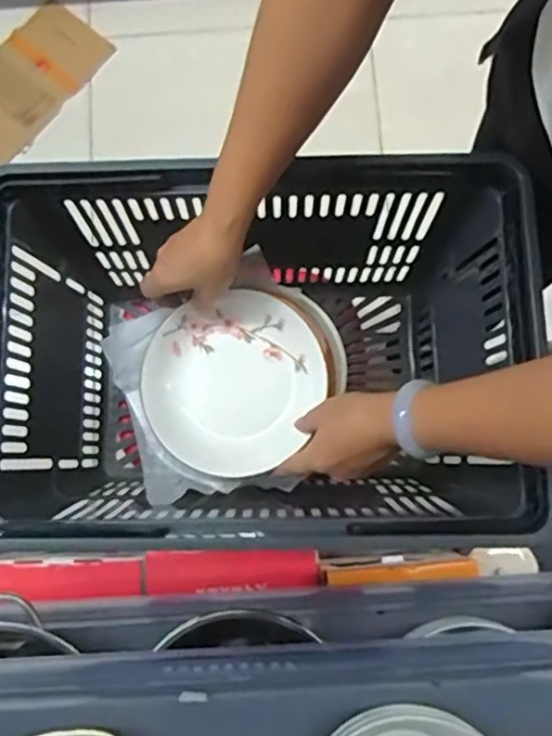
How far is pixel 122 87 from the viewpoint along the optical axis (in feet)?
4.323

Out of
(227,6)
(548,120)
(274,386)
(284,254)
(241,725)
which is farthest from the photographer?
(227,6)

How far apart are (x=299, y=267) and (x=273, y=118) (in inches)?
10.64

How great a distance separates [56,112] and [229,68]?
0.394 metres

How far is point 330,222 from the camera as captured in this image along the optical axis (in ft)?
1.989

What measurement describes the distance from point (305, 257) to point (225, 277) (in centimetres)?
18.6

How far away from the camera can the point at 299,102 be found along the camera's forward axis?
0.447 metres

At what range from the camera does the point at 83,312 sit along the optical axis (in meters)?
0.690

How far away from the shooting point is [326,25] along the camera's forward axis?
16.06 inches

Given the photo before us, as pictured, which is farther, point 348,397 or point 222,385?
point 222,385

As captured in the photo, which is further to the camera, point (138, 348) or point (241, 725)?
point (138, 348)

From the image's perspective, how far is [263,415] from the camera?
593 millimetres

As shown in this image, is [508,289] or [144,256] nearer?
[508,289]

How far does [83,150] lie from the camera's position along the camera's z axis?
4.323 ft

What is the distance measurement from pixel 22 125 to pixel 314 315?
0.941 meters

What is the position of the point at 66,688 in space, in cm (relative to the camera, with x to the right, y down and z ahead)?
(-16.5, 25.2, 50.1)

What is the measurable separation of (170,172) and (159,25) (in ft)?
3.084

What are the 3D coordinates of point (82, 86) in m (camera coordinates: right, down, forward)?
(-0.394, -0.572, 1.268)

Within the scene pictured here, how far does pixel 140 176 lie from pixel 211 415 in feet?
0.733

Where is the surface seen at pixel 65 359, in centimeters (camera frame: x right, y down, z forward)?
(-22.1, -0.9, 66.0)

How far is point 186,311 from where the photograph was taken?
592mm

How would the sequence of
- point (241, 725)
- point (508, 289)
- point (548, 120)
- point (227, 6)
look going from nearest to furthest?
point (548, 120) < point (241, 725) < point (508, 289) < point (227, 6)

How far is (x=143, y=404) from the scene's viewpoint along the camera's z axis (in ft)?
1.951
